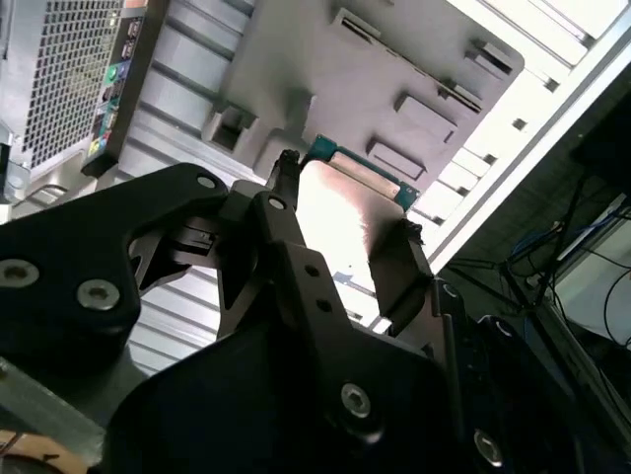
- the grey fixture at (345, 69) ↔ the cpu at (340, 211) distance: 23 cm
- the cpu at (340, 211) observed depth: 15 cm
- pixel (569, 398) vs the grey fixture at (345, 69) farther: the grey fixture at (345, 69)
- pixel (84, 191) camera range: 33 cm
- nearest pick (pixel (44, 418), pixel (592, 68)): pixel (44, 418)
- measured depth of pixel (481, 190): 40 cm
- depth at pixel (515, 177): 39 cm
